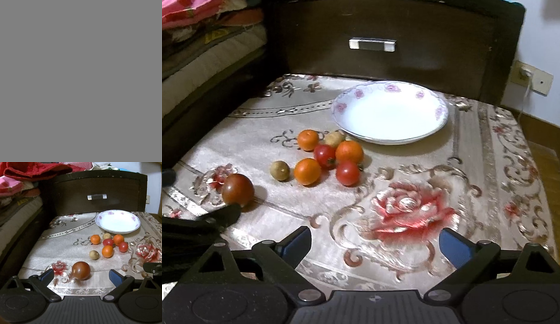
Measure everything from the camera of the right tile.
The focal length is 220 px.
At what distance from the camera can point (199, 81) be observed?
0.327 meters

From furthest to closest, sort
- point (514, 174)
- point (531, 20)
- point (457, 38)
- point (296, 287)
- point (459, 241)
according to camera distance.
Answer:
1. point (531, 20)
2. point (457, 38)
3. point (514, 174)
4. point (459, 241)
5. point (296, 287)

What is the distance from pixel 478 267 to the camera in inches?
2.45

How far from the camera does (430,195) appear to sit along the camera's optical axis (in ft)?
0.798

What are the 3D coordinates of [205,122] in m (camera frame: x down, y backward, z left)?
(-0.083, -0.355, 0.308)

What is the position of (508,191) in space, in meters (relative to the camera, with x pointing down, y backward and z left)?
(0.035, -0.234, -0.186)

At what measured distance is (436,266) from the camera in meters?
0.181

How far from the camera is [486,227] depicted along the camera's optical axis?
0.666ft

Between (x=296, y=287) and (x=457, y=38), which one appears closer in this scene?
(x=296, y=287)

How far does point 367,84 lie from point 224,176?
11.20 inches

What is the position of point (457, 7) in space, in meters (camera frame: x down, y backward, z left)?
(-0.269, -0.287, -0.156)

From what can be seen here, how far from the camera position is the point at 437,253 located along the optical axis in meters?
0.190

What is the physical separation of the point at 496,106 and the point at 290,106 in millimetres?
406

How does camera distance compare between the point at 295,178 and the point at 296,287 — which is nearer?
the point at 296,287

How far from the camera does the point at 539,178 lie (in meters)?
0.248

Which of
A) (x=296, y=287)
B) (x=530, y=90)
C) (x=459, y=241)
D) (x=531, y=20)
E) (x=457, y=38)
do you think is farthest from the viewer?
(x=530, y=90)

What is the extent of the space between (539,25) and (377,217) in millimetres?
811

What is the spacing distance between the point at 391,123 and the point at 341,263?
22.5cm

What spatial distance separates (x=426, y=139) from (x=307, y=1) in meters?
0.373

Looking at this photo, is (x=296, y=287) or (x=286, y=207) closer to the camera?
(x=296, y=287)

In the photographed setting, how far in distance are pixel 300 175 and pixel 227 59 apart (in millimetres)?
344

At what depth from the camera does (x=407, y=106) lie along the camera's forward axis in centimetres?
36.8

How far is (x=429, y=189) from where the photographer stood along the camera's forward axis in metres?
0.249
